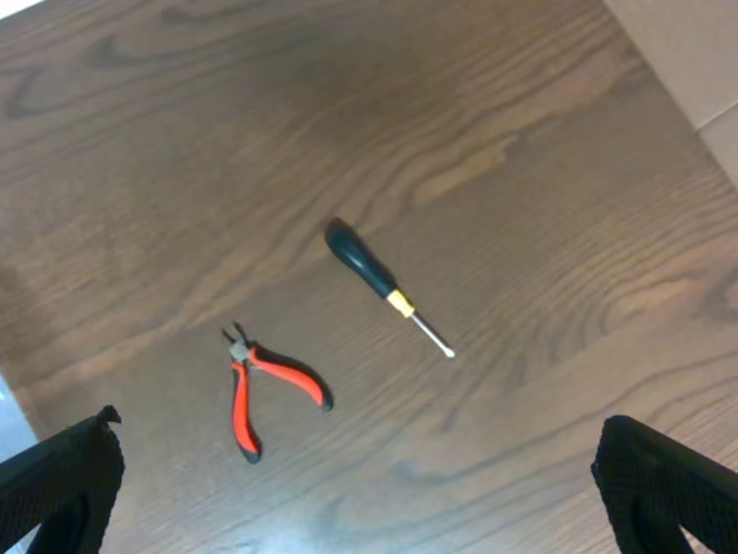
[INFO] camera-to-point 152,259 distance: 17.0 in
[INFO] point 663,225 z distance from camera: 18.3 in
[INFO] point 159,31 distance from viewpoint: 18.4 in
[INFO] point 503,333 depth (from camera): 17.2 in
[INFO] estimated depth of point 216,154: 17.7 in
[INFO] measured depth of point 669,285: 17.9 in
